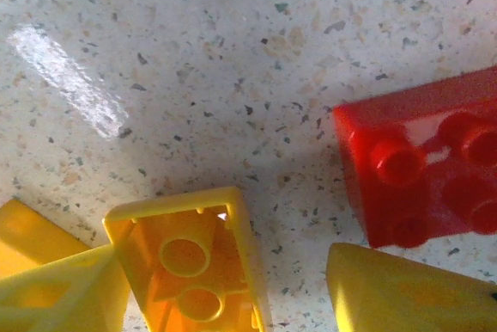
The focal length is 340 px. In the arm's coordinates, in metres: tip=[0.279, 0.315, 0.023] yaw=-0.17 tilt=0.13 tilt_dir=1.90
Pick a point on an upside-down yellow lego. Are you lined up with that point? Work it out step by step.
Upside-down yellow lego: pixel (192, 269)
Where the gripper would land: (228, 260)
Error right in the image ≈ -0.009 m
Error up in the image ≈ 0.004 m
Image right, in the arm's axes = (cos(yaw), sin(yaw)) = (cos(-0.17), sin(-0.17)) = (0.986, -0.169)
Image up, in the arm's axes = (-sin(yaw), cos(yaw)) = (0.169, 0.986)
Move = error right * image right + error up * image up = -0.009 * (0.986, -0.169) + 0.004 * (0.169, 0.986) = (-0.008, 0.005) m
Goal = tip + move = (0.279, 0.315) + (-0.008, 0.005) = (0.271, 0.320) m
Distance to move = sqrt((-0.008)^2 + 0.005^2) = 0.009 m
Lined up (within 0.02 m)? 0.009 < 0.02, so yes
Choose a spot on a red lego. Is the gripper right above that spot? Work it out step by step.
Red lego: pixel (420, 166)
Where the gripper would land: (228, 260)
Error right in the image ≈ 0.041 m
Error up in the image ≈ 0.034 m
Image right, in the arm's axes = (cos(yaw), sin(yaw)) = (cos(-0.17), sin(-0.17)) = (0.986, -0.169)
Image up, in the arm's axes = (-sin(yaw), cos(yaw)) = (0.169, 0.986)
Move = error right * image right + error up * image up = 0.041 * (0.986, -0.169) + 0.034 * (0.169, 0.986) = (0.046, 0.027) m
Goal = tip + move = (0.279, 0.315) + (0.046, 0.027) = (0.325, 0.342) m
Distance to move = sqrt(0.046^2 + 0.027^2) = 0.053 m
Lined up (within 0.02 m)? 0.053 >= 0.02, so no
